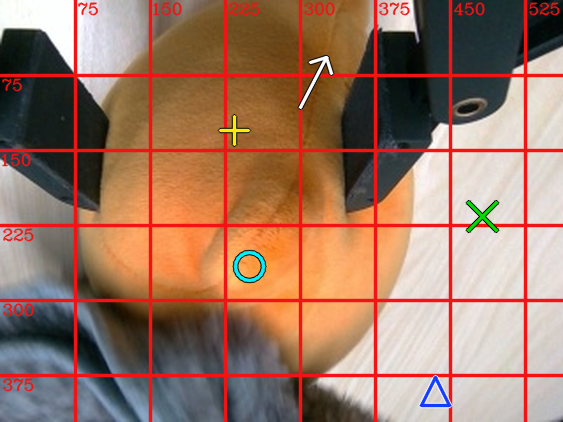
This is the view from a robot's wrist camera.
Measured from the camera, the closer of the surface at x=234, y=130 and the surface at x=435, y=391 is the surface at x=234, y=130.
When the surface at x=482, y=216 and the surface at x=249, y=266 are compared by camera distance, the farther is the surface at x=482, y=216.
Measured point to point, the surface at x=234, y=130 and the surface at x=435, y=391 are 39 cm apart.
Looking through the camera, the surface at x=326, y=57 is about 9 cm away.
